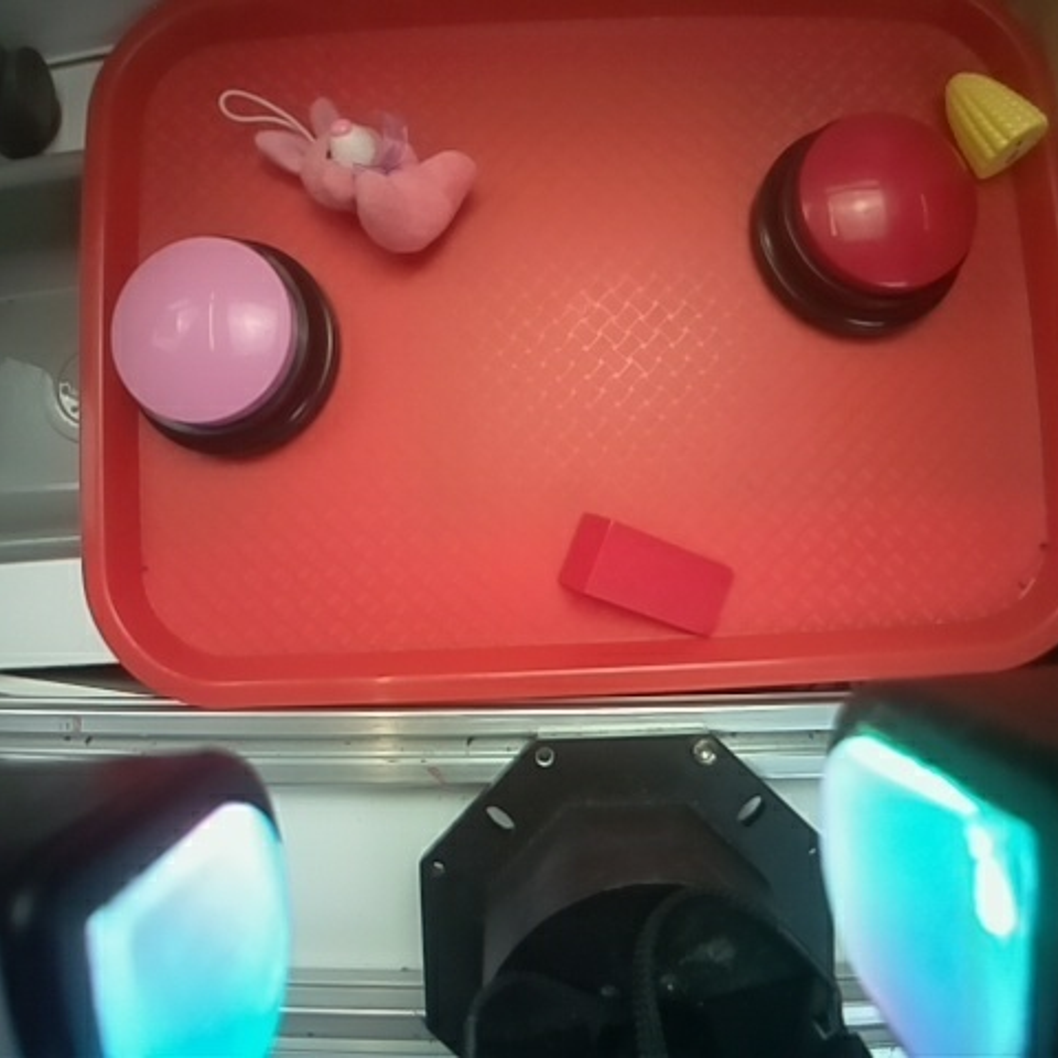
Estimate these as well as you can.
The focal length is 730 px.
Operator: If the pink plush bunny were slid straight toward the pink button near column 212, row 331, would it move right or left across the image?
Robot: left
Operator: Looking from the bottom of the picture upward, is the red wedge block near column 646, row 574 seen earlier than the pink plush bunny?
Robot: yes
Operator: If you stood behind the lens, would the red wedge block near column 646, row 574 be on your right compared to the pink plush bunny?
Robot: yes
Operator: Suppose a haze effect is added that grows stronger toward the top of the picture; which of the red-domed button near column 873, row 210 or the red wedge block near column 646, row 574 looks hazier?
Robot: the red-domed button
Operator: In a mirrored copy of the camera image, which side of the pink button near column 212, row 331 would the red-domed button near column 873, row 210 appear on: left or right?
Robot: left
